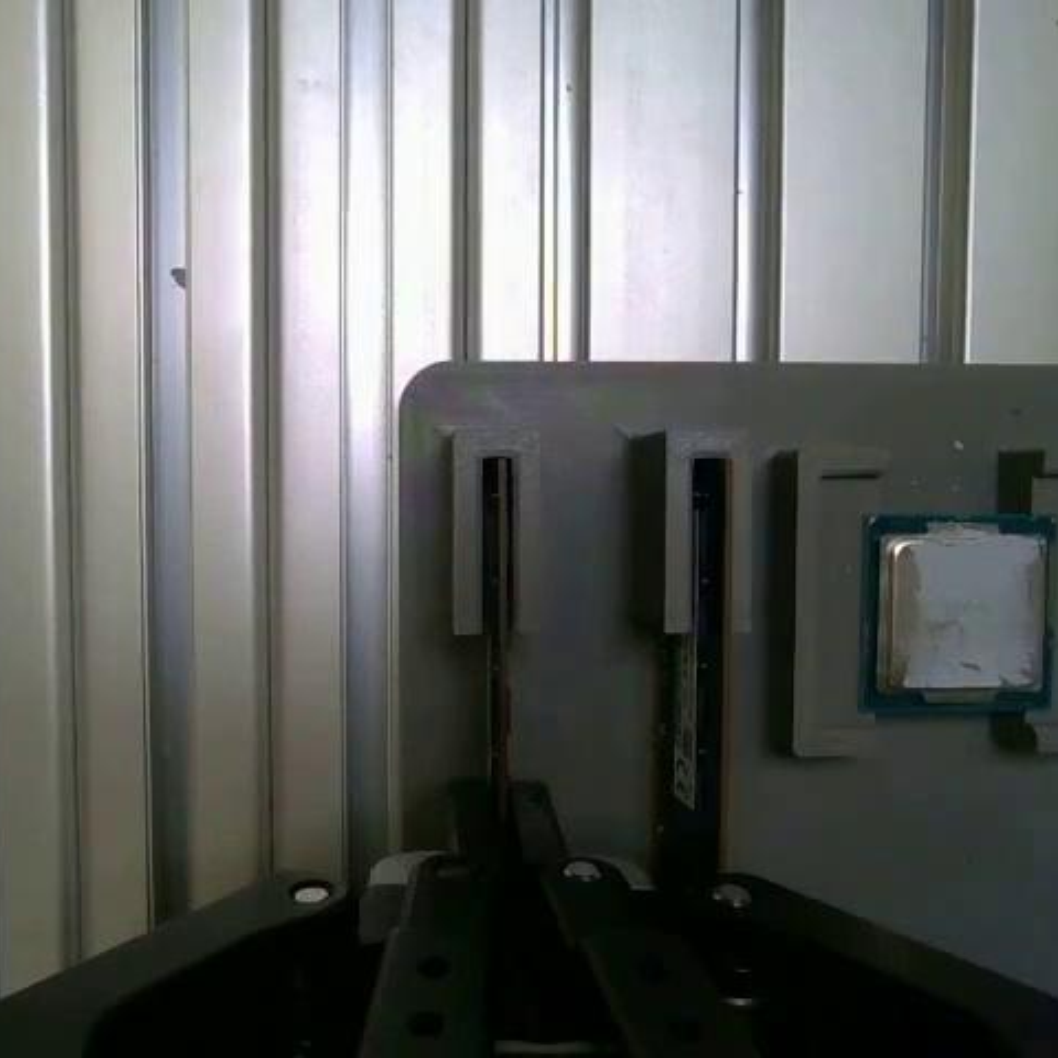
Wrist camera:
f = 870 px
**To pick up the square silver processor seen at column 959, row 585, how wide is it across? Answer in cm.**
3.2

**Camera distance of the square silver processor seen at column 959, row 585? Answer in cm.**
15.9

